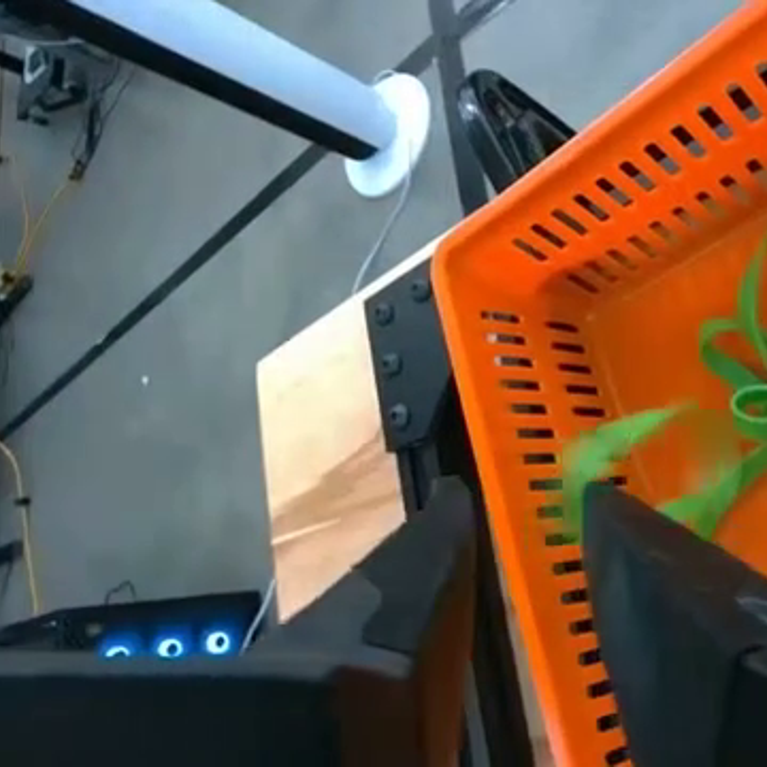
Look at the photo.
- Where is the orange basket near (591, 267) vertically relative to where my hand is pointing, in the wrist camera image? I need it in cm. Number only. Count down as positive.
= -2.1
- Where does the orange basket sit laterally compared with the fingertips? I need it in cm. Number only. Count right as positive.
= +2.5
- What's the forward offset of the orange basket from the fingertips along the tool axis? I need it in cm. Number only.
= 10.2
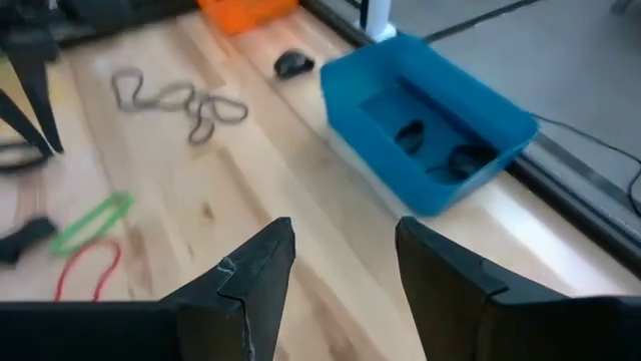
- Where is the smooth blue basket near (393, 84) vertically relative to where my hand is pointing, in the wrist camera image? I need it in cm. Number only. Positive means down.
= -2.1
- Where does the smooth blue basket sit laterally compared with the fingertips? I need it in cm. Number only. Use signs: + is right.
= +8.2
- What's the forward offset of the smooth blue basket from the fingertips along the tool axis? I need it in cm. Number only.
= 32.7
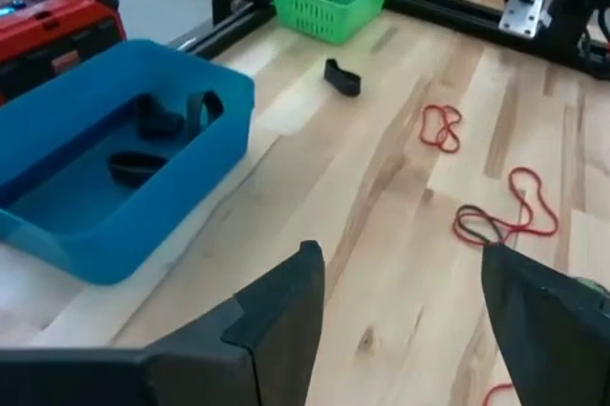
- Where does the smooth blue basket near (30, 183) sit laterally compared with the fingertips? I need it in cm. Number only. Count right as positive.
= -26.0
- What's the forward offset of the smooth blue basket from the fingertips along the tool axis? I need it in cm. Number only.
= 19.5
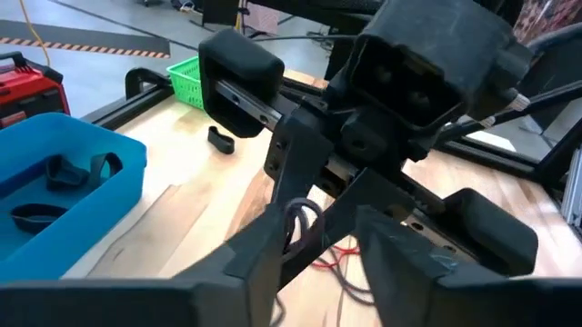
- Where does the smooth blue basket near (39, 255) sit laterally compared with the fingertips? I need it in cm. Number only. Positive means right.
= -19.9
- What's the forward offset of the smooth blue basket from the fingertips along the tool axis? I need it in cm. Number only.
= 8.3
